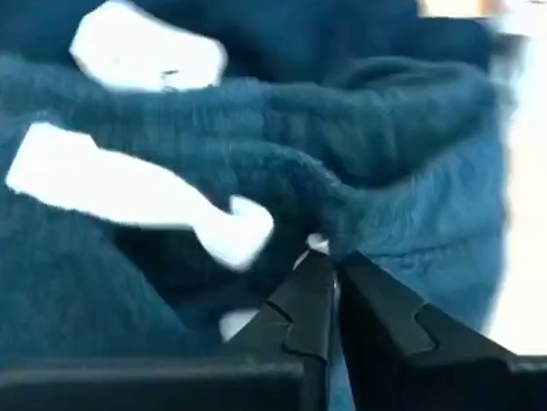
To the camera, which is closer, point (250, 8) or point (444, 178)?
point (444, 178)

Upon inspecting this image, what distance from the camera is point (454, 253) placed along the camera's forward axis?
0.410ft

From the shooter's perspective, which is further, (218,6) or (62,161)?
(218,6)

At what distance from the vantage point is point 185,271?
12.1cm

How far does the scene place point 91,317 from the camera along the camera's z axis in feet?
0.368

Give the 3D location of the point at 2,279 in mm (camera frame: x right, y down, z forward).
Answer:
(-68, 18, 114)

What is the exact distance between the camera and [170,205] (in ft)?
0.377

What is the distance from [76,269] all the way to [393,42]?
0.487ft

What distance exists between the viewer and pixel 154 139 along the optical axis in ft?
0.405

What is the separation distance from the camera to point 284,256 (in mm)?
120

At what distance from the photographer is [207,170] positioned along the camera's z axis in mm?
121

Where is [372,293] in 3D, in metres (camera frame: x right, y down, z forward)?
(0.018, 0.016, 0.078)

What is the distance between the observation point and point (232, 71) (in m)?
0.157

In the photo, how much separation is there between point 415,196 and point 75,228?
0.292 ft

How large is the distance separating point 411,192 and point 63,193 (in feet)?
0.298

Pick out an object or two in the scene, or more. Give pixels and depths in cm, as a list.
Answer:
- white drawstring (130,188): 11.6 cm

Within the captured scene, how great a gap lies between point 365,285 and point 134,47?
0.366ft
